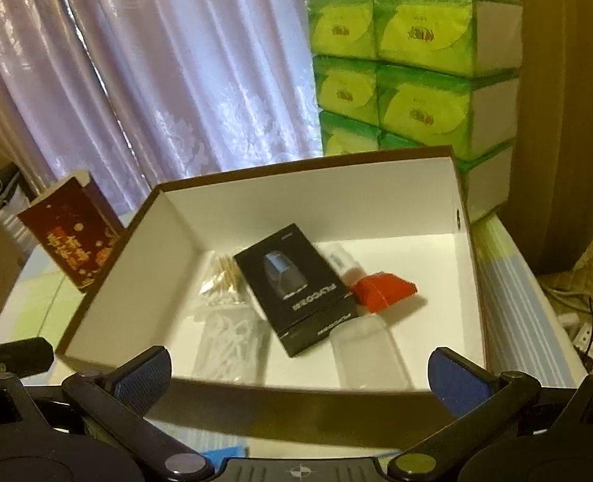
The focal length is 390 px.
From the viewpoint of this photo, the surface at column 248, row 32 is 47.6 inches away.
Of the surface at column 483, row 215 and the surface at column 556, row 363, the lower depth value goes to the surface at column 556, row 363.
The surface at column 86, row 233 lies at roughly 19.0 inches from the camera.
